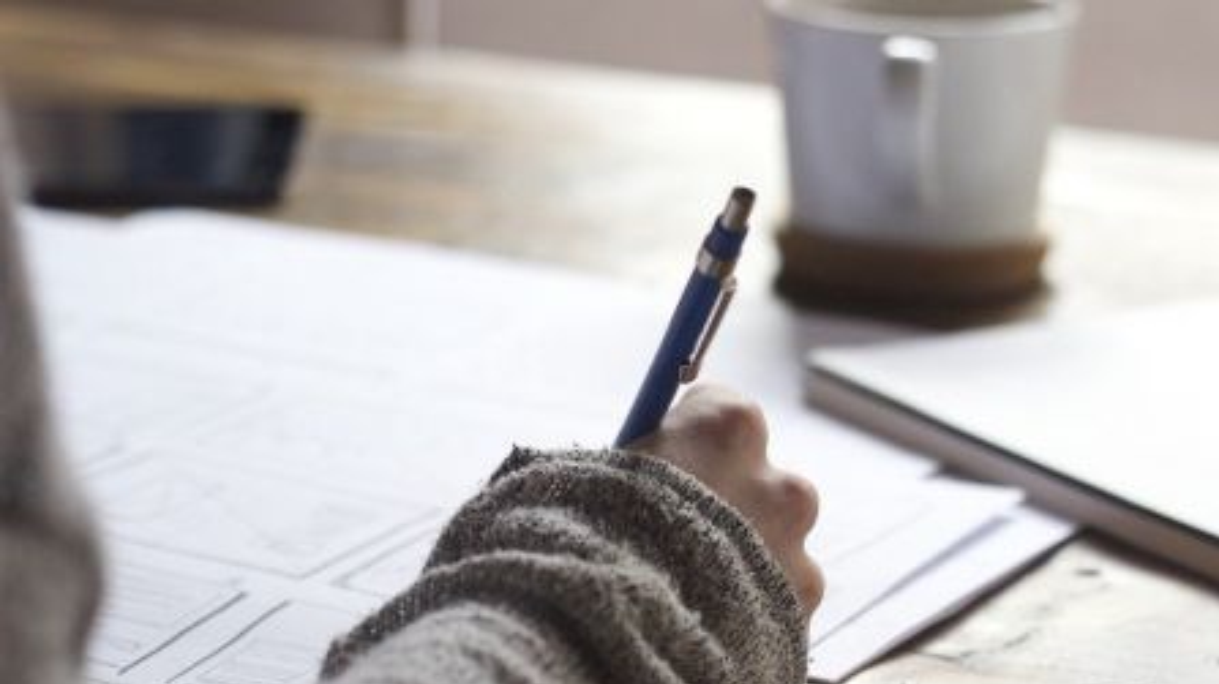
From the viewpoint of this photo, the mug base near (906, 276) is 1.31 m away.
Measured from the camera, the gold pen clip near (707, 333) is 0.96 m away.
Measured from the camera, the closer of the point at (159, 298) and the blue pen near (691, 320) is the blue pen near (691, 320).
